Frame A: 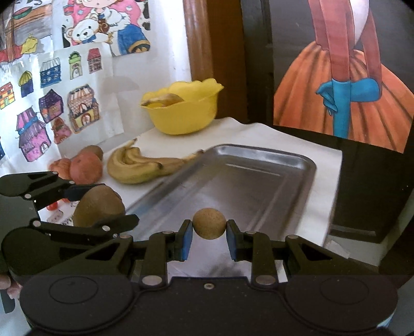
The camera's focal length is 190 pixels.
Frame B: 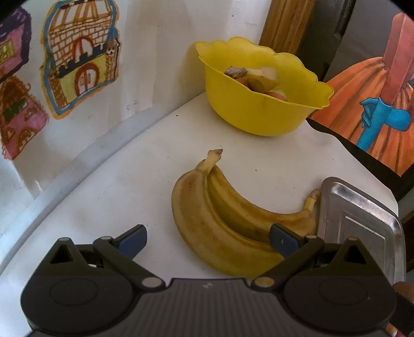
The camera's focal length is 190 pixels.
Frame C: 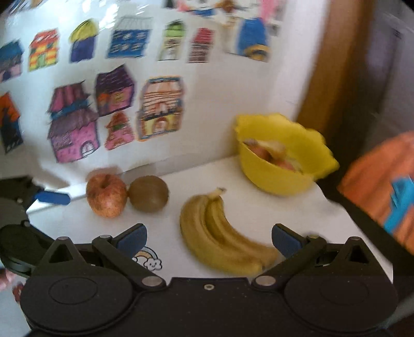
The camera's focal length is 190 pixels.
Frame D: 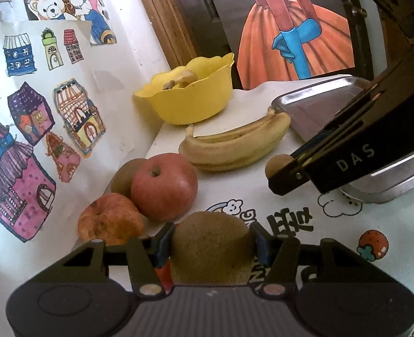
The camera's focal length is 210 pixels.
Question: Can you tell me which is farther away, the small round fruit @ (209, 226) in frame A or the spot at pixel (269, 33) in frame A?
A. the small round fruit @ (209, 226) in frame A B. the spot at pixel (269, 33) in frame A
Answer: B

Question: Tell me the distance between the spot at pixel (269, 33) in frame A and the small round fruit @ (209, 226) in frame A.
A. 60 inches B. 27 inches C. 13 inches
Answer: B

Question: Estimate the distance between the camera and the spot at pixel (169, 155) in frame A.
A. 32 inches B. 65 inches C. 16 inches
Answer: C

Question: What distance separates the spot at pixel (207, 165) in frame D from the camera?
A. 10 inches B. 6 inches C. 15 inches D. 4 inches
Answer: A

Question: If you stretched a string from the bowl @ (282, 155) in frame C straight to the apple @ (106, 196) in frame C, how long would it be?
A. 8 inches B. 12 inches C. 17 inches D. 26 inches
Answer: B

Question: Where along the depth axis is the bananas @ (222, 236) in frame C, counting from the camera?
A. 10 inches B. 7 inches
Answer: A

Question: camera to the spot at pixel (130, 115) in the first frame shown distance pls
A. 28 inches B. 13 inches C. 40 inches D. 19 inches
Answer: D

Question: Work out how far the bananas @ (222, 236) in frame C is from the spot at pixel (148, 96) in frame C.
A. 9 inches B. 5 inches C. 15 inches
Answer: A

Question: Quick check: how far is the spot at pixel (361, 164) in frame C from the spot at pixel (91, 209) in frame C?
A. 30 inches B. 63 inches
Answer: A

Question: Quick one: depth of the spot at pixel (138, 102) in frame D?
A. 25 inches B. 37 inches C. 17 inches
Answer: C

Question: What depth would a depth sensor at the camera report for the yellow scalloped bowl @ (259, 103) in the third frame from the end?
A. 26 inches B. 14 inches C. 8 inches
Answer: C

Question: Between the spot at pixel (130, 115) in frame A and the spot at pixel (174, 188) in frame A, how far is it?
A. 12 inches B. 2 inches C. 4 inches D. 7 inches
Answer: A

